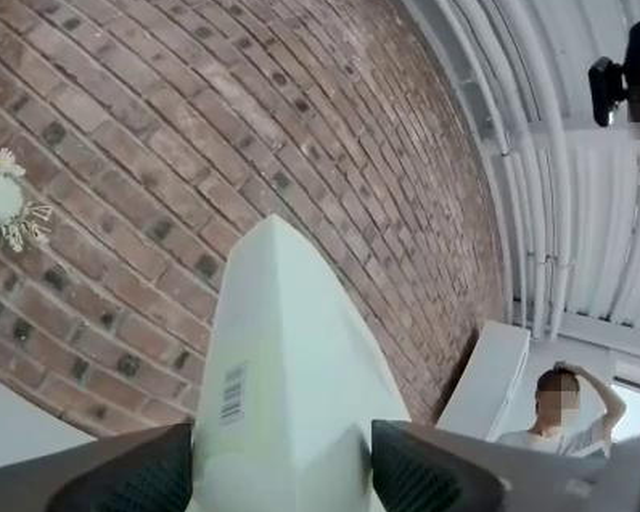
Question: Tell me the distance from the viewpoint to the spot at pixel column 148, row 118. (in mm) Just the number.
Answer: 359

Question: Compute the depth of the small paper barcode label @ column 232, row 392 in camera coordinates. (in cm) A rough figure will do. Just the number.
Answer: 8

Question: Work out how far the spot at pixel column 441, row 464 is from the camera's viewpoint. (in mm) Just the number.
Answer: 45

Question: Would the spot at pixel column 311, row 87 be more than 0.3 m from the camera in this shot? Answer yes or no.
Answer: yes

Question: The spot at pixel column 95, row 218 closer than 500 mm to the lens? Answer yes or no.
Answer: yes

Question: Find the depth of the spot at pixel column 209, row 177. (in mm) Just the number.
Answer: 428

